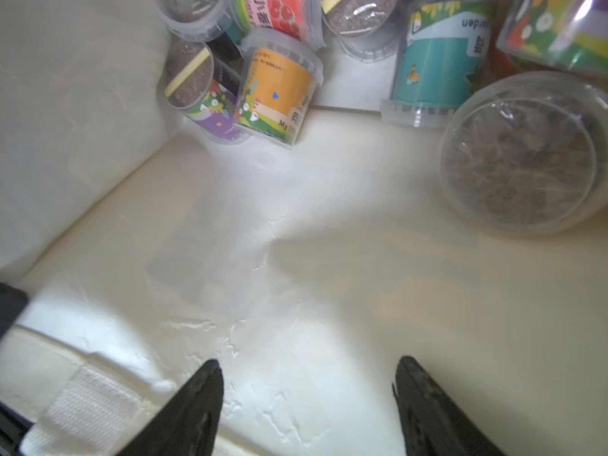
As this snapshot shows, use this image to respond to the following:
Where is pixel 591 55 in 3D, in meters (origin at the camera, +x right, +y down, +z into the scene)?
(0.116, -0.065, 0.100)

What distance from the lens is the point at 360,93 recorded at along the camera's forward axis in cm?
20.1

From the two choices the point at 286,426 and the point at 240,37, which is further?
the point at 240,37

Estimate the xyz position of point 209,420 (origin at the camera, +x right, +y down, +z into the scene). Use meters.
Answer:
(-0.032, 0.061, 0.087)

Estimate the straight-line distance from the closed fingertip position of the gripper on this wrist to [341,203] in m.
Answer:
0.107

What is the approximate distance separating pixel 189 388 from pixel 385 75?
0.699 feet

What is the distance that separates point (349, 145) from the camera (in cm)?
20.0

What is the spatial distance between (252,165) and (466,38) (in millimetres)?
165

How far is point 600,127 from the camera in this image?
0.102 metres

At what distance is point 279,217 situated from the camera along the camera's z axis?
0.604ft

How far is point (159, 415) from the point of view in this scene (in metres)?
0.067

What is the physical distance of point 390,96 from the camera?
18.4 centimetres

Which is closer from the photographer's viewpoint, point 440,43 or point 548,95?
point 548,95

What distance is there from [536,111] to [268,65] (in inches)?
6.46

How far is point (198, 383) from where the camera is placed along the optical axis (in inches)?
3.16

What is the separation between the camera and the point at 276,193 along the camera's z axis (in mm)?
197

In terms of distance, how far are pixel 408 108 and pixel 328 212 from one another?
0.271 ft

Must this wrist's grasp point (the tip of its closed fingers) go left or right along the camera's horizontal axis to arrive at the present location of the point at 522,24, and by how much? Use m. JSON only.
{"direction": "right", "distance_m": 0.095}

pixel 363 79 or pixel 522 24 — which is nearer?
pixel 522 24

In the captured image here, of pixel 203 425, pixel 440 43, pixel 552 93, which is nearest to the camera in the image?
pixel 203 425

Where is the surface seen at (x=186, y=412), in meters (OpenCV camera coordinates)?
(-0.032, 0.047, 0.071)

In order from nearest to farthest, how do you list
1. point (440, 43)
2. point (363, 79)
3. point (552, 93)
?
point (552, 93) < point (440, 43) < point (363, 79)

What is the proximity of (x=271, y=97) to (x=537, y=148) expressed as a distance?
166mm

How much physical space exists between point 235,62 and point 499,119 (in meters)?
0.202

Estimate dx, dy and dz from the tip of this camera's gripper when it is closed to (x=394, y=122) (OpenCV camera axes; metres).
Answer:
(0.061, -0.119, 0.081)

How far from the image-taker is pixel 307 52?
0.620 feet

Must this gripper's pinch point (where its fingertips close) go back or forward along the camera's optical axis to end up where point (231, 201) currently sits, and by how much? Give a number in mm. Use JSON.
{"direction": "forward", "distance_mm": 108}
